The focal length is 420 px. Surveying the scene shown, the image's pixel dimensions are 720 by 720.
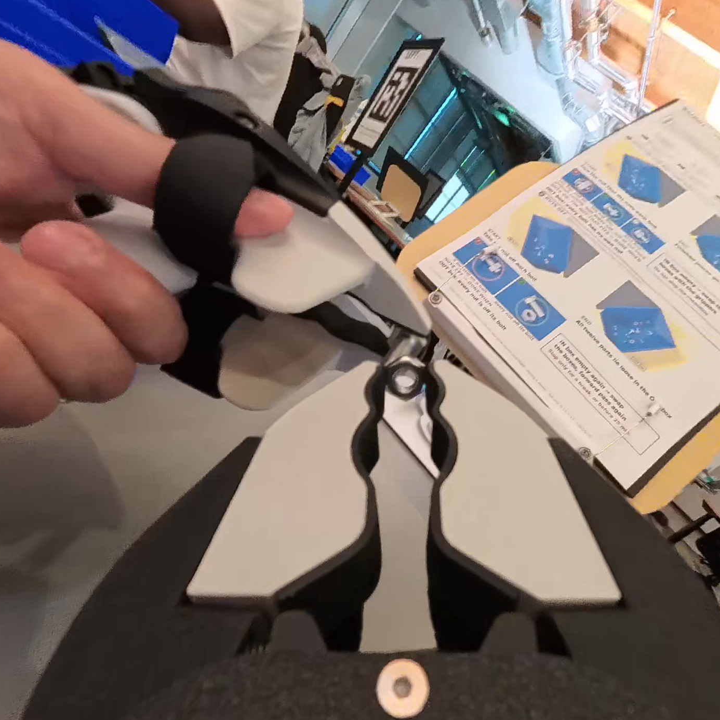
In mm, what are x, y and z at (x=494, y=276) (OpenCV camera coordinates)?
(137, -81, 413)

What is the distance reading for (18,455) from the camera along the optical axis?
194 mm

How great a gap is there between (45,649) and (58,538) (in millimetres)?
42

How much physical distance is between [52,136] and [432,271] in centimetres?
33.8

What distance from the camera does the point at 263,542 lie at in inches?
2.78

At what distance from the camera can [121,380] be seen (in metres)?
0.13

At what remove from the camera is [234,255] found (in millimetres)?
136

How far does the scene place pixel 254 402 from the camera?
15.5 cm

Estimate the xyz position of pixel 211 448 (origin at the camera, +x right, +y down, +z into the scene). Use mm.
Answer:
(-89, 56, 265)

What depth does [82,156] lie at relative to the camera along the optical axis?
0.12 metres

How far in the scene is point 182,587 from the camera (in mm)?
64

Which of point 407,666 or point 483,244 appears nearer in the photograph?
point 407,666

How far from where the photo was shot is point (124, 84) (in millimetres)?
164

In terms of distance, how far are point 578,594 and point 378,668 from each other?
1.27 inches

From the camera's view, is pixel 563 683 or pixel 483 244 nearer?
pixel 563 683

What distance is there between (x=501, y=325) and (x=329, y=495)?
346 mm

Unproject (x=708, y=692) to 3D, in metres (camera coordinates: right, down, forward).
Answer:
(0.044, 0.042, 0.044)

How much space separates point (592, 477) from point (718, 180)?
0.56m

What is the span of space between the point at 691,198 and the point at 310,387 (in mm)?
453

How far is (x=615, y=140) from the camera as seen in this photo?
0.47 m
